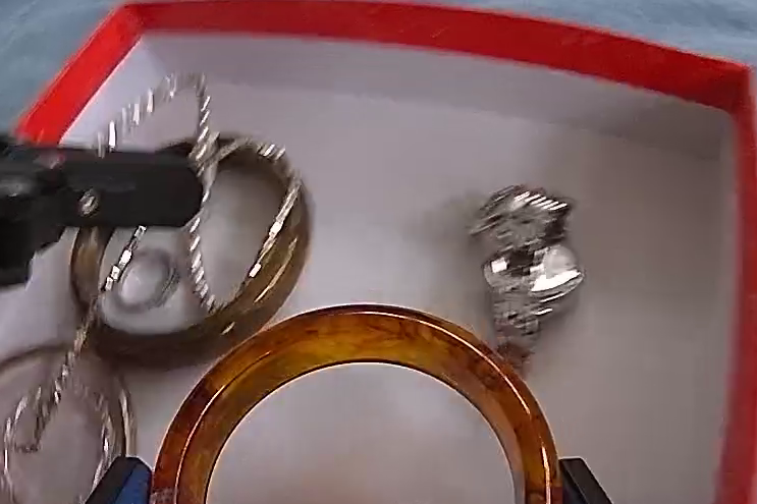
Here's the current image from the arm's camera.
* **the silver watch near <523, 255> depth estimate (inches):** 5.8
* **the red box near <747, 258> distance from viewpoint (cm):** 11.4
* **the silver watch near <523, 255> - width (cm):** 2.4
